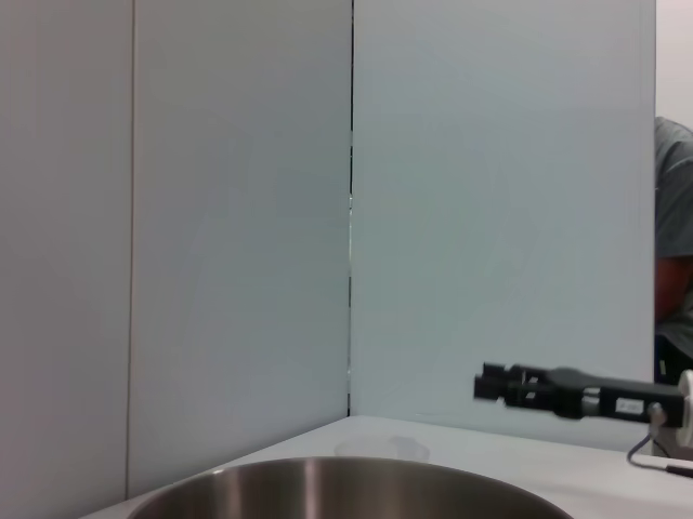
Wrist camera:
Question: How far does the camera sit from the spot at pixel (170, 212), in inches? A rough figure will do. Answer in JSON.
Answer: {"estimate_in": 25}

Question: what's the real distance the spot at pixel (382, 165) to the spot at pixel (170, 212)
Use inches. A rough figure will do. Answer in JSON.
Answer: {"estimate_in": 14}

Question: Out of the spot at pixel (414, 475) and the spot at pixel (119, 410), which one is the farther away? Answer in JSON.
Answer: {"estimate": "spot at pixel (119, 410)"}

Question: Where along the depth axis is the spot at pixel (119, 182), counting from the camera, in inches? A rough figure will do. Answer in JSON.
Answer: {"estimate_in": 23}

